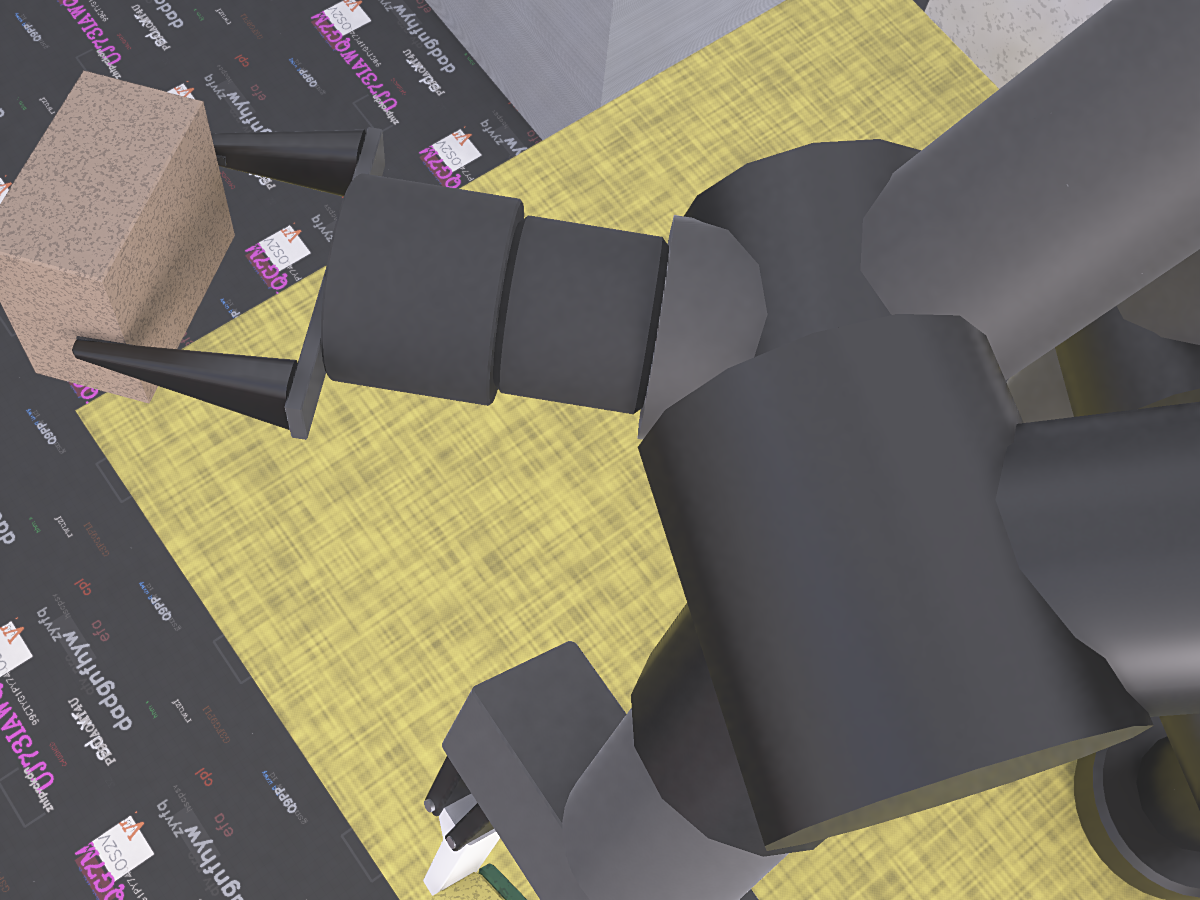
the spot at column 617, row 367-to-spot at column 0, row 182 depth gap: 56.9 inches
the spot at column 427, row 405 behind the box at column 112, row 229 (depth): 15.1 inches
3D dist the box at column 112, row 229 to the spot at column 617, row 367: 7.0 inches
